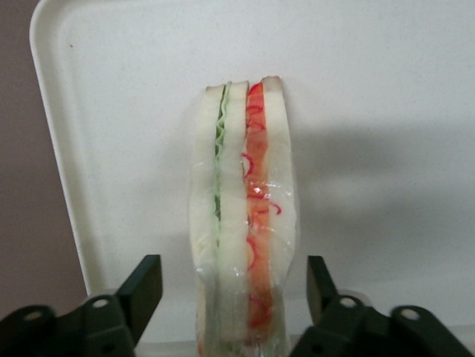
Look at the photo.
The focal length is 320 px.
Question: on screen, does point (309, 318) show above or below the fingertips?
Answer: Point (309, 318) appears below the fingertips in the camera image.

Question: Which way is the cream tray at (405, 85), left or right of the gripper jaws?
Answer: Going by the photo, right.

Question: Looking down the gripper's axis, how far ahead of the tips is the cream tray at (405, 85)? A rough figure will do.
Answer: Approx. 0.05 m.

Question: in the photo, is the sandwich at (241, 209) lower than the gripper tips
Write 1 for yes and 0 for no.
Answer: 0.

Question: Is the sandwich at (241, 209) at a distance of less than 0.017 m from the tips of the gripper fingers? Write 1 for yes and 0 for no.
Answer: 0

